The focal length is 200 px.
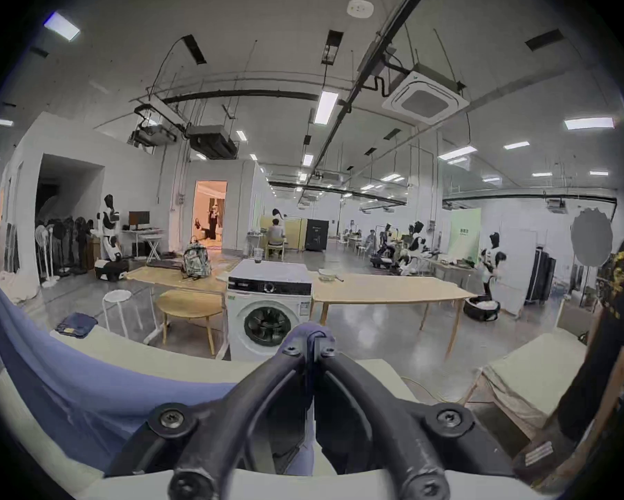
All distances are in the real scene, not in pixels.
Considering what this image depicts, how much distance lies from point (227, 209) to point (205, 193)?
1.086 meters

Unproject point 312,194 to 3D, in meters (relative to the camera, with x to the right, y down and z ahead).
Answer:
(0.033, -2.383, 8.283)

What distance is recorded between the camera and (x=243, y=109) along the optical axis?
5559mm

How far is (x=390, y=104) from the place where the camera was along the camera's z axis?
2412 millimetres

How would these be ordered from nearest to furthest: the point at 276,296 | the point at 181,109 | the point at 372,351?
1. the point at 276,296
2. the point at 372,351
3. the point at 181,109

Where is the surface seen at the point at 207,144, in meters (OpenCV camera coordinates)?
(-2.849, -2.892, 4.389)

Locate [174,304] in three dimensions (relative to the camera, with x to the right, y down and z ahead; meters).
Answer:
(-1.259, 0.493, 1.463)

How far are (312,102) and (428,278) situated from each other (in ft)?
20.012

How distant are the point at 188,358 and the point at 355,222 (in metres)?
8.177

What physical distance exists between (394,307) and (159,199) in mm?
6841

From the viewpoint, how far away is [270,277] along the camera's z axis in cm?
133.2

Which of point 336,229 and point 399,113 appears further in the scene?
point 336,229

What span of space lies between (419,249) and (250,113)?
7063 millimetres

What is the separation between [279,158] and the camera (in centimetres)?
829.8

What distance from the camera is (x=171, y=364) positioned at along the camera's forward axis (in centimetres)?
66.8

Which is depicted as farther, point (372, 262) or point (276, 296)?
point (372, 262)

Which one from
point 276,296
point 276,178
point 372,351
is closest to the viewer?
point 276,296

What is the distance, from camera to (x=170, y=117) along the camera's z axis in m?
2.980

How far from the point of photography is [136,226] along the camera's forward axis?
3.860m

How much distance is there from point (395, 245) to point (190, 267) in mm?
6164

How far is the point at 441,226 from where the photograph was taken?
18.854 feet

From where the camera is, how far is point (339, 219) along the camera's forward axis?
27.701ft

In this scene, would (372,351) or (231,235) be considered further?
(231,235)
